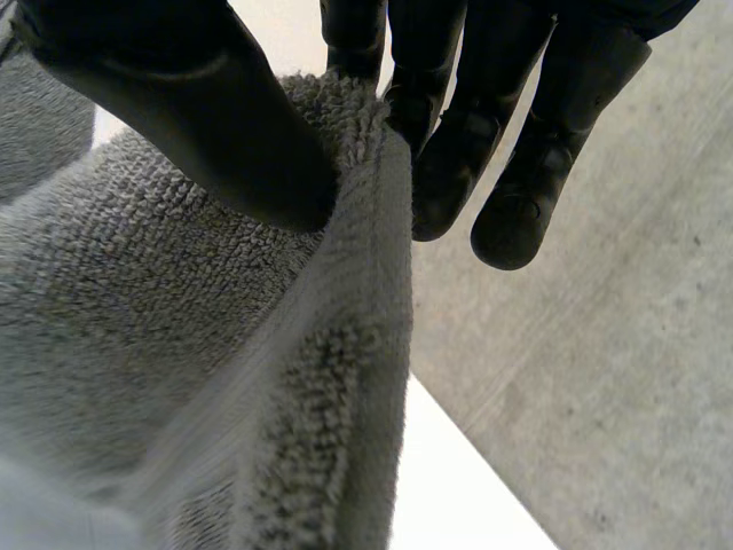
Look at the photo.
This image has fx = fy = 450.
quick check: point column 544, row 342 or point column 726, row 131 closer to cam?
=> point column 726, row 131
Which is closer to where the photo was taken from, point column 566, row 219 or point column 676, row 386?
=> point column 676, row 386
From the camera, how far is point column 403, row 490? Answer in inches.
=> 22.1
